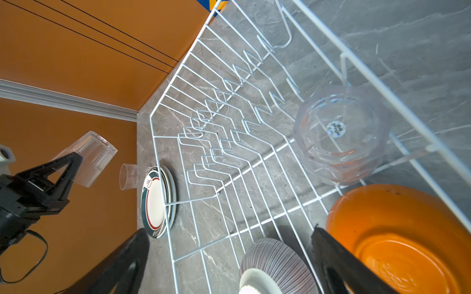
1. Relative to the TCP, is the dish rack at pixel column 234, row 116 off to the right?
Yes
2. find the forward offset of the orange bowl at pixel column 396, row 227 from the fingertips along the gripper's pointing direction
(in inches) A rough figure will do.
Approximately 1 in.
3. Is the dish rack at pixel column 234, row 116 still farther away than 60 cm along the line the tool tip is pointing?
No
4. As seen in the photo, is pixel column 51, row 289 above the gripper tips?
No.
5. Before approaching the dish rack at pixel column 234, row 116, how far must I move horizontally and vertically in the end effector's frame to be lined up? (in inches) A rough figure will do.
It's 1 in right and 1 in down in the gripper's frame.
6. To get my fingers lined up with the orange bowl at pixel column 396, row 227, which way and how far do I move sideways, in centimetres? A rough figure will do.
13 cm right, more or less.
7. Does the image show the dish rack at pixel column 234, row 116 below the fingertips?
No.
